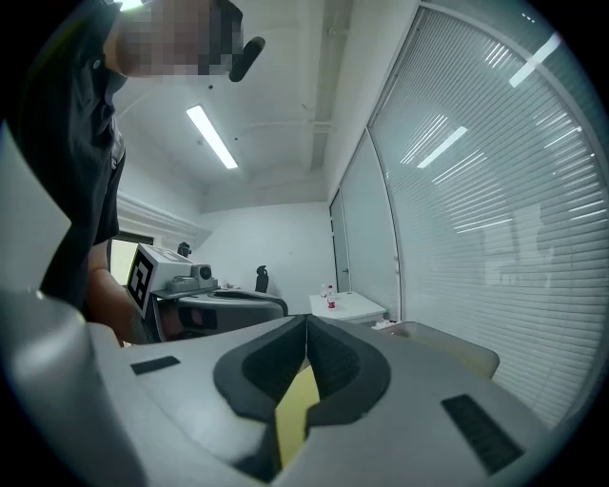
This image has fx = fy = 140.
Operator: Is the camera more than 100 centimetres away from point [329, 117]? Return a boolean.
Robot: True
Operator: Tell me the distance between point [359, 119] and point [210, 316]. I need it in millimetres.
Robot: ~1776 millimetres.
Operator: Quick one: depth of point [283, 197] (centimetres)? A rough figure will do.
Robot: ~310 centimetres.
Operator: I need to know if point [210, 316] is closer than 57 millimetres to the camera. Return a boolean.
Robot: False
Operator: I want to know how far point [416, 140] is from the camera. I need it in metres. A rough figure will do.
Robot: ~0.58 metres.
